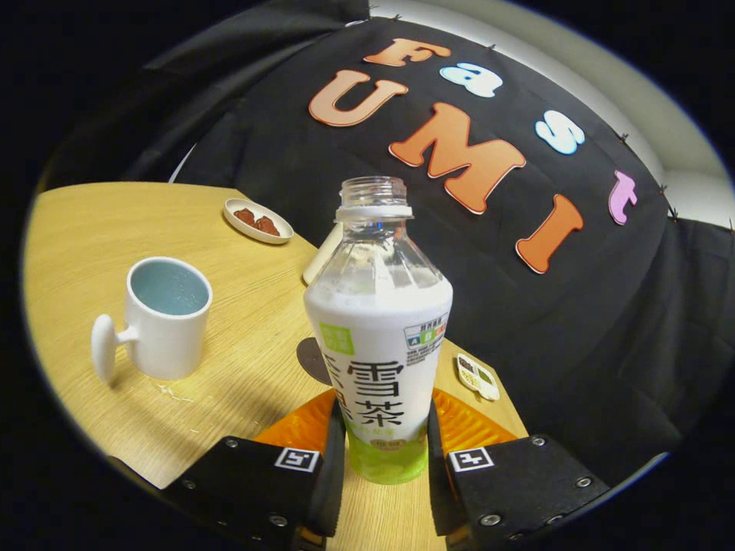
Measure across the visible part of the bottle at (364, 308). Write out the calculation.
Actual size ≈ 5.2 cm
Opposite edges: (305, 296), (446, 326)
Size in pixels = √((446 − 305)² + (326 − 296)²) = 144 px
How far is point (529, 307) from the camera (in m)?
0.75
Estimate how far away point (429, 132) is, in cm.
64.1
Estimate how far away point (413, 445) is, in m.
0.11
